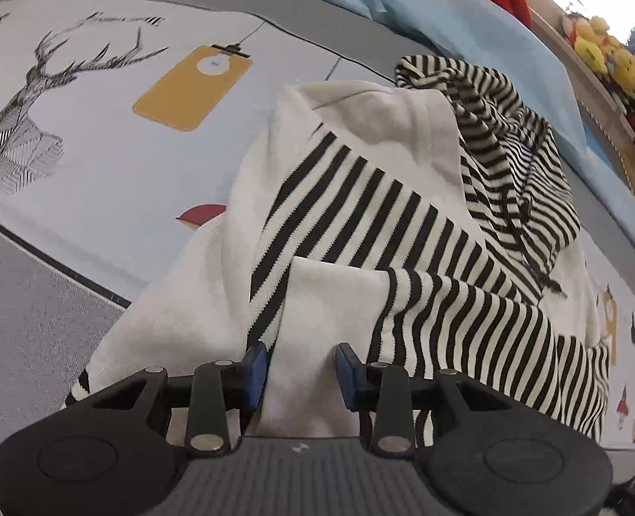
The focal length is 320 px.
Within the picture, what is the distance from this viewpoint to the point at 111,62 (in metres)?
0.222

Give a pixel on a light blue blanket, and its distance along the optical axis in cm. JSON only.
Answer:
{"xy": [460, 25], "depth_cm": 38.2}

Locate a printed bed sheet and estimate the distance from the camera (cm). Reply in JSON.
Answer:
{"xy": [110, 157], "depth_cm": 19.4}

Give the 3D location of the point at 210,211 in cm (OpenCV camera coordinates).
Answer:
(-7.1, -3.2, 20.5)

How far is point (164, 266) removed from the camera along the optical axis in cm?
18.3

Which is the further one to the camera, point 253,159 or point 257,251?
point 253,159

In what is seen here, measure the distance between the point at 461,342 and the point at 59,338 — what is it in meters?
0.260

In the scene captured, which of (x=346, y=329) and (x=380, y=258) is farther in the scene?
(x=380, y=258)

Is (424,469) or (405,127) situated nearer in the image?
(424,469)

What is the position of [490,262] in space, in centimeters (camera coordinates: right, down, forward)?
(13.8, 0.2, 22.7)

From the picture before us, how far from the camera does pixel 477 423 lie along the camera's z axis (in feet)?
0.199

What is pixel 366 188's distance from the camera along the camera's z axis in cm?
22.1

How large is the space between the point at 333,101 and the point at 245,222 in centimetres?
13.5

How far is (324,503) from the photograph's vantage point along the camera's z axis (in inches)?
1.66

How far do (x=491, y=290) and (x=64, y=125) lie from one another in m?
0.375

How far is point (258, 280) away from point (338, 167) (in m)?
0.102

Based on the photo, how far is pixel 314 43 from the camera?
318 millimetres

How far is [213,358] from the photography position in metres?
0.148

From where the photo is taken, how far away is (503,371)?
0.197m
